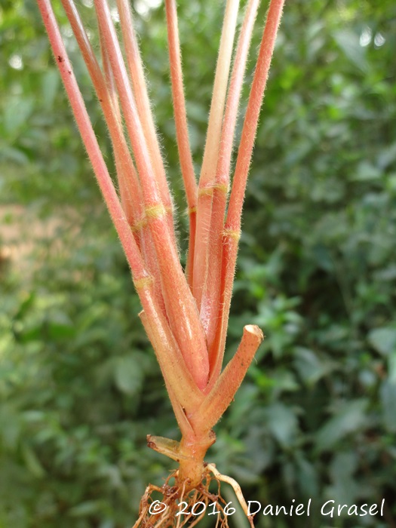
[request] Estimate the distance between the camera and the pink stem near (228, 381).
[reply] 0.188 meters
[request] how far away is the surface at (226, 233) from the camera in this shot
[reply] 0.193 meters
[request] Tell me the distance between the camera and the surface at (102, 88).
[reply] 0.195 meters
